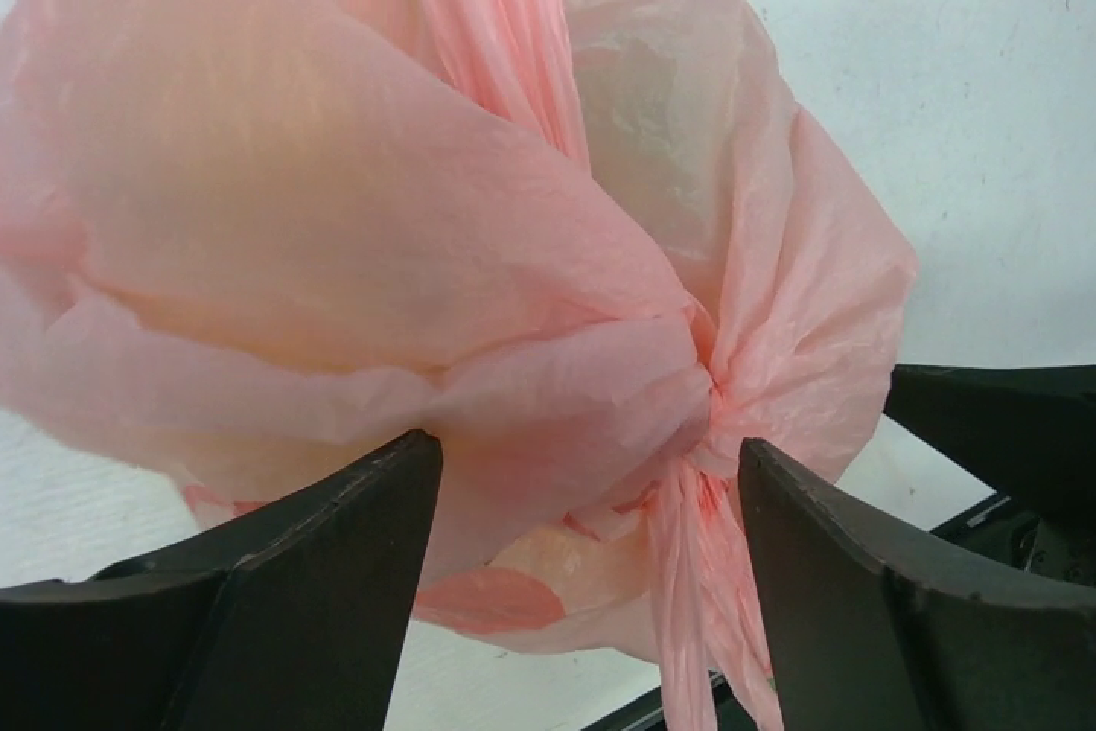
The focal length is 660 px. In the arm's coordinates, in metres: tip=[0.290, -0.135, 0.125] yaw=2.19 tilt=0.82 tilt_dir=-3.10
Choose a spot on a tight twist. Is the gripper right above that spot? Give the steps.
Tight twist: at (707, 399)
Going straight down, the gripper lands at: (585, 448)
Offset right in the picture ≈ 0.034 m
Offset up in the picture ≈ 0.008 m
Picture right, in the arm's axes = (cos(yaw), sin(yaw)) = (cos(2.19), sin(2.19)) = (-0.580, 0.814)
Picture up, in the arm's axes = (-sin(yaw), cos(yaw)) = (-0.814, -0.580)
Move = offset right × picture right + offset up × picture up = 0.034 × (-0.580, 0.814) + 0.008 × (-0.814, -0.580) = (-0.026, 0.023) m
New position = tip + move = (0.290, -0.135) + (-0.026, 0.023) = (0.264, -0.112) m
Length of the move = √((-0.026)² + 0.023²) = 0.035 m
Lined up (within 0.02 m)? 0.035 ≥ 0.02, so no
